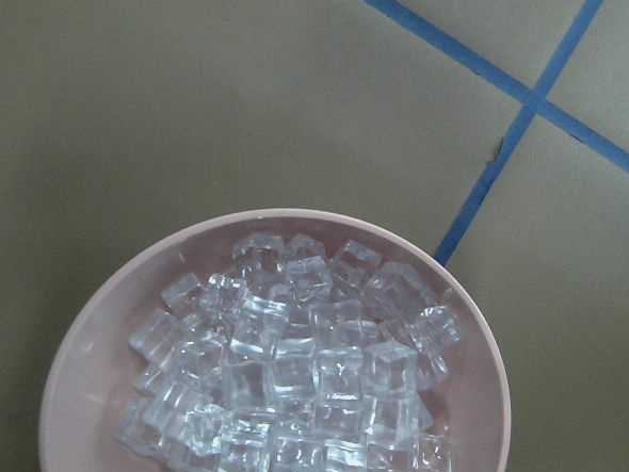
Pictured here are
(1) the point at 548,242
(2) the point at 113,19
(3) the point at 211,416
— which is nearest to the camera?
(3) the point at 211,416

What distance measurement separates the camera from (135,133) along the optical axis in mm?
288

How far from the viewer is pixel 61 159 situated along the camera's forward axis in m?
0.286

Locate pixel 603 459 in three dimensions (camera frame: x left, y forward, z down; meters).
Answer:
(-0.203, 0.340, 0.157)

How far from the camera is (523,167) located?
0.309 m

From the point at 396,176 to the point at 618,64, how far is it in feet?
0.520

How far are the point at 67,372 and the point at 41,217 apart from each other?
0.119 m

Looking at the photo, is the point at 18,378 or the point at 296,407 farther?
the point at 18,378

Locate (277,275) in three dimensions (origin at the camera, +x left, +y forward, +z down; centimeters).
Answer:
(1.9, 25.0, 2.0)

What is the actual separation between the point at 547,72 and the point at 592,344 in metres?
0.182

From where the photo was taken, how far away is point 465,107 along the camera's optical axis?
11.85 inches

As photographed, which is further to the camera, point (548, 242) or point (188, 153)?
point (548, 242)

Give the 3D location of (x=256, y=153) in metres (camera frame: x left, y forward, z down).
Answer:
(0.035, 0.295, -0.049)

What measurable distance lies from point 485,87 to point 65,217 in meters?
0.263

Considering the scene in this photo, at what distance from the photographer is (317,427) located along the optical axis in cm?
24.8

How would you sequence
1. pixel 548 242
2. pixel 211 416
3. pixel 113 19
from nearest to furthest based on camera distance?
pixel 211 416 → pixel 113 19 → pixel 548 242

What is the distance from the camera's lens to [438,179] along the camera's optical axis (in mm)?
305

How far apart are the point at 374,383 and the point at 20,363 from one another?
0.211 m

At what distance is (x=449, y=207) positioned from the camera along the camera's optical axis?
1.011 feet

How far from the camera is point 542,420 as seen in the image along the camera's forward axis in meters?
0.332

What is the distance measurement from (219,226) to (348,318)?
0.282 feet

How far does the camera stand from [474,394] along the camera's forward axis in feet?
0.785

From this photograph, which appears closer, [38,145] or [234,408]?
[234,408]
